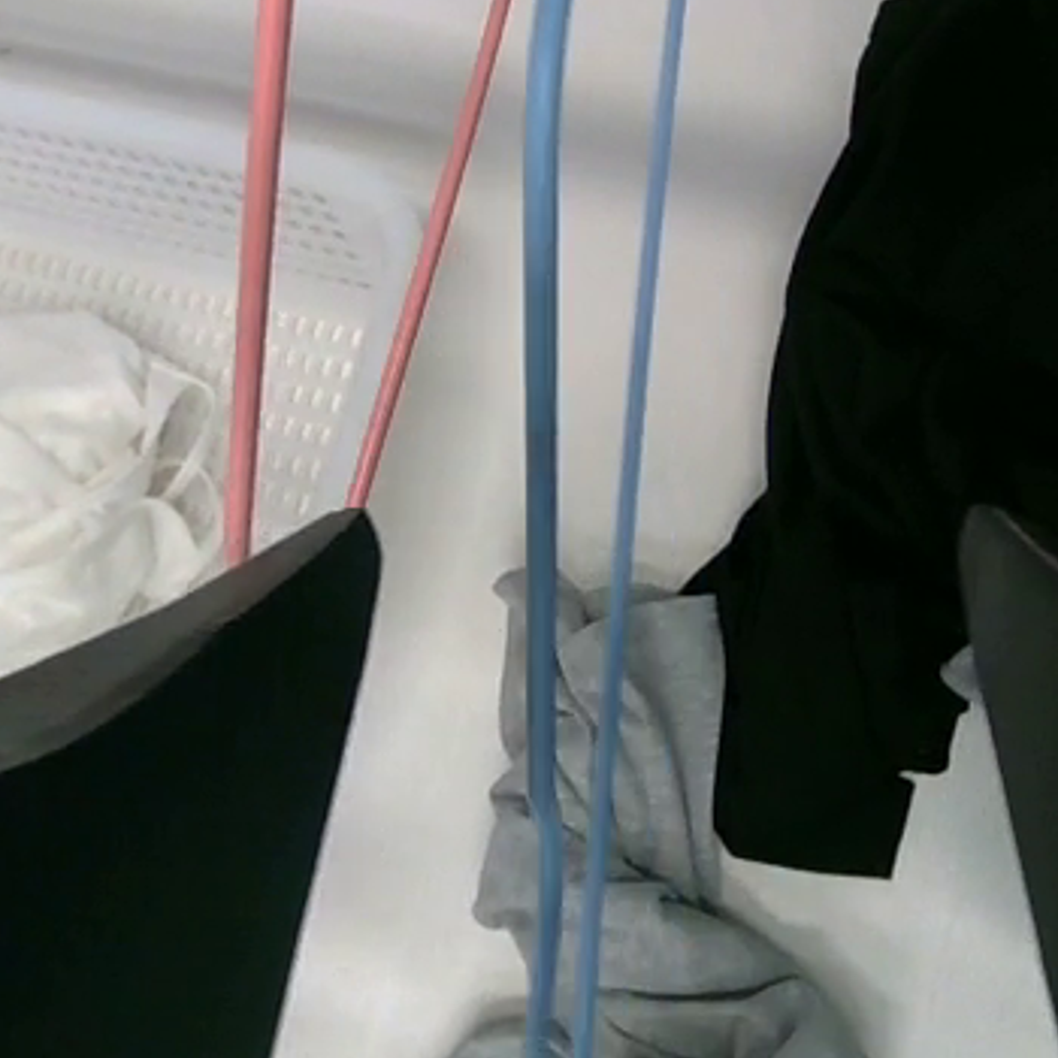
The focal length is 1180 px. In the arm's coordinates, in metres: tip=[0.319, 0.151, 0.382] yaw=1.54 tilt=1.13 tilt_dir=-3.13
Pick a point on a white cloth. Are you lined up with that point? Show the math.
White cloth: pixel (37, 491)
Spot straight below the gripper: (750, 652)
Offset right in the picture ~ -0.295 m
Offset up in the picture ~ 0.064 m
Picture right, in the arm's axes = (cos(yaw), sin(yaw)) = (cos(1.54), sin(1.54)) = (0.031, 1.000)
Picture up, in the arm's axes = (-sin(yaw), cos(yaw)) = (-1.000, 0.031)
Move = offset right * picture right + offset up * picture up = -0.295 * (0.031, 1.000) + 0.064 * (-1.000, 0.031) = (-0.073, -0.293) m
Goal = tip + move = (0.319, 0.151) + (-0.073, -0.293) = (0.246, -0.142) m
Length of the move = sqrt((-0.073)**2 + (-0.293)**2) = 0.302 m
Lined up (within 0.02 m)? 0.302 >= 0.02, so no
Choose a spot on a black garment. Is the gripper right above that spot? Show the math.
Black garment: pixel (1050, 288)
Spot straight below the gripper: (750, 652)
Offset right in the picture ~ 0.095 m
Offset up in the picture ~ 0.099 m
Picture right, in the arm's axes = (cos(yaw), sin(yaw)) = (cos(1.54), sin(1.54)) = (0.031, 1.000)
Picture up, in the arm's axes = (-sin(yaw), cos(yaw)) = (-1.000, 0.031)
Move = offset right * picture right + offset up * picture up = 0.095 * (0.031, 1.000) + 0.099 * (-1.000, 0.031) = (-0.096, 0.098) m
Goal = tip + move = (0.319, 0.151) + (-0.096, 0.098) = (0.223, 0.249) m
Length of the move = sqrt((-0.096)**2 + 0.098**2) = 0.137 m
Lined up (within 0.02 m)? 0.137 >= 0.02, so no
